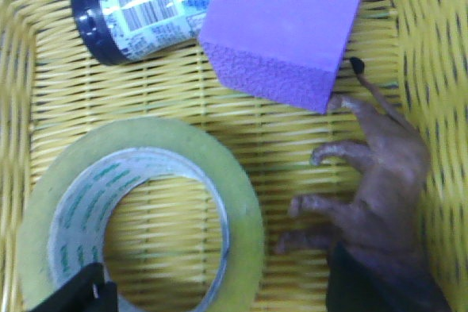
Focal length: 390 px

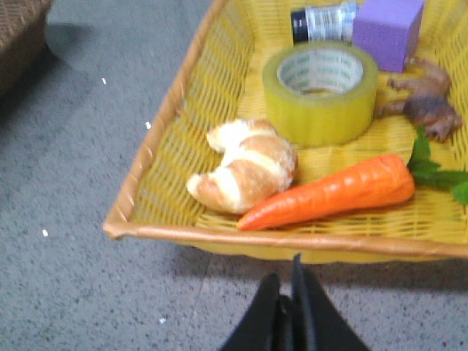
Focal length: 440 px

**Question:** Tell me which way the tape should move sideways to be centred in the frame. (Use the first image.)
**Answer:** Right.

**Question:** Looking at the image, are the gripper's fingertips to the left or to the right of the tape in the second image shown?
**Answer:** Left.

